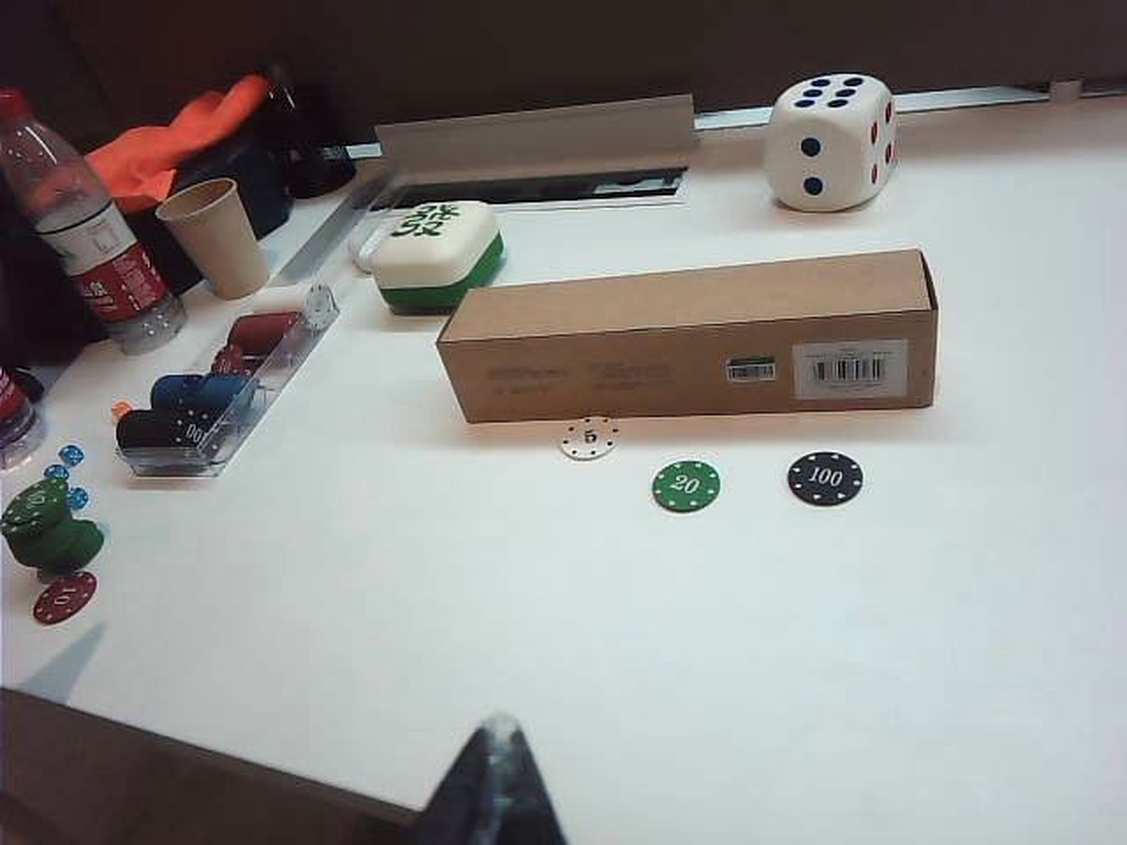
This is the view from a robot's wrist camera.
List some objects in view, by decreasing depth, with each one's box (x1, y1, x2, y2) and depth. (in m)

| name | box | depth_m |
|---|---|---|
| clear plastic tray | [118, 174, 405, 477] | 0.883 |
| orange glove | [86, 74, 269, 213] | 0.807 |
| paper cup | [155, 178, 269, 299] | 0.724 |
| plastic bottle | [0, 88, 185, 354] | 0.651 |
| plastic bottle | [0, 370, 44, 472] | 0.639 |
| large white die | [764, 74, 896, 211] | 0.608 |
| white poker chip | [560, 417, 620, 461] | 0.506 |
| red poker chip | [33, 570, 97, 625] | 0.503 |
| green poker chip | [0, 477, 69, 539] | 0.494 |
| green poker chip | [652, 459, 720, 512] | 0.457 |
| brown cardboard box | [437, 250, 939, 422] | 0.439 |
| black poker chip | [787, 451, 863, 505] | 0.438 |

